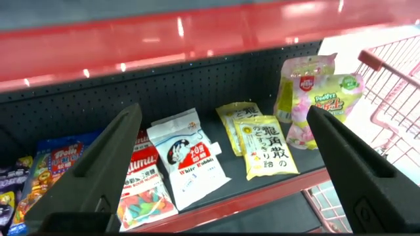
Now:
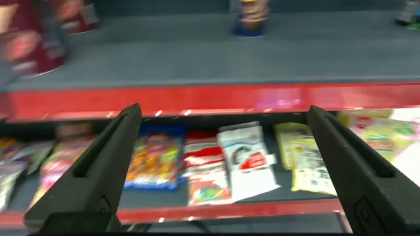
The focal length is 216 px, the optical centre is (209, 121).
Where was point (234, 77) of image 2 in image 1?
[81, 11]
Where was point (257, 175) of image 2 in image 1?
[202, 171]
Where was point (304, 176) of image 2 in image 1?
[256, 159]
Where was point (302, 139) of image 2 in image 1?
[250, 118]
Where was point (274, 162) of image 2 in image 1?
[219, 151]
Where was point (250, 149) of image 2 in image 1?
[189, 141]
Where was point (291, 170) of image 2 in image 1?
[242, 156]
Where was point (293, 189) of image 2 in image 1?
[247, 177]
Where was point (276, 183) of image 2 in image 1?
[225, 175]
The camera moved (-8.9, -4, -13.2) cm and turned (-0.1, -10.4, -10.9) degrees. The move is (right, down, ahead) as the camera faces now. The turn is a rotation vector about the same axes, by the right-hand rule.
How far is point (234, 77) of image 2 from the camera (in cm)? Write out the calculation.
In image 1: (81, 11)
Lens distortion: small
Without the rotation = (81, 11) rotated by (0.1, 10.4, 10.9) degrees = (150, 2)
Shift in x = 150 - 234 = -84 px
Pixels from centre = 150 - 209 = -59 px
Depth = (focal length * move right - pixels from centre * move ahead) / shift = (216 * (-8.9) - (-59) * (-13.2)) / (-84) = (-1922.4 - 778.8) / (-84) = -2701.2 / (-84) = 32.2 cm
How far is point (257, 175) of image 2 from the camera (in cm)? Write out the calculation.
In image 1: (202, 171)
Lens distortion: small
Without the rotation = (202, 171) rotated by (0.1, 10.4, 10.9) degrees = (232, 172)
Shift in x = 232 - 257 = -25 px
Pixels from centre = 232 - 209 = 23 px
Depth = (focal length * move right - pixels from centre * move ahead) / shift = (216 * (-8.9) - 23 * (-13.2)) / (-25) = (-1922.4 - (-303.6)) / (-25) = -1618.8 / (-25) = 64.8 cm
